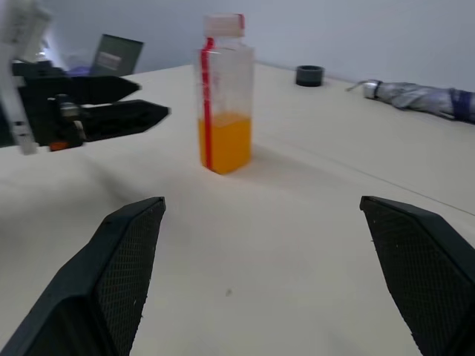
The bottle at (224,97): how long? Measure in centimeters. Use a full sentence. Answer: Along its longest axis, the bottle at (224,97) measures 16.7 cm.
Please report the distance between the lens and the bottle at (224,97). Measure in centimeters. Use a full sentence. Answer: Seen from the camera, the bottle at (224,97) lies at a depth of 31.4 cm.
